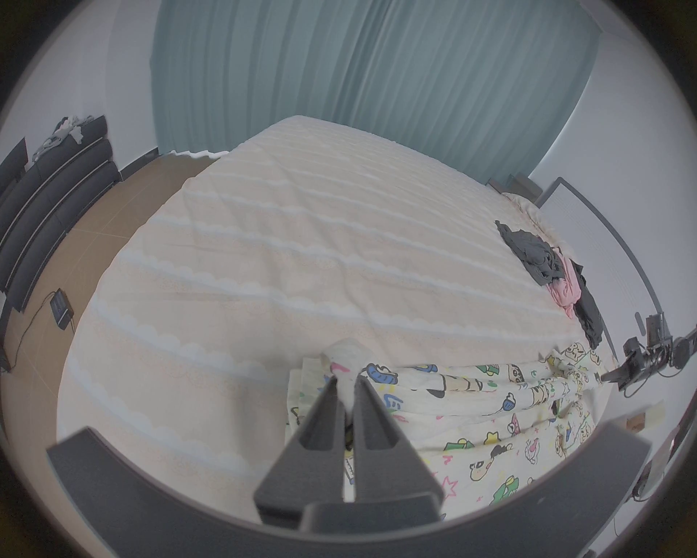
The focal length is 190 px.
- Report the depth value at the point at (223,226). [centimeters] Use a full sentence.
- The camera sees the point at (223,226) at a depth of 22.5 centimeters.
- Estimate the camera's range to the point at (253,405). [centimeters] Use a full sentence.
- The camera is separated from the point at (253,405) by 12.4 centimeters.
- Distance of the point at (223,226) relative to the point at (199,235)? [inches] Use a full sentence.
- A string stretched from the point at (199,235) to the point at (223,226) would measure 1.4 inches.
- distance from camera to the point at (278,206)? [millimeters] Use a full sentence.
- The range from the camera to the point at (278,206) is 277 millimeters.
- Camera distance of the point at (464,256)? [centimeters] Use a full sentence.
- The distance from the camera to the point at (464,256) is 34.5 centimeters.
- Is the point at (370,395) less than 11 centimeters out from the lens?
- Yes
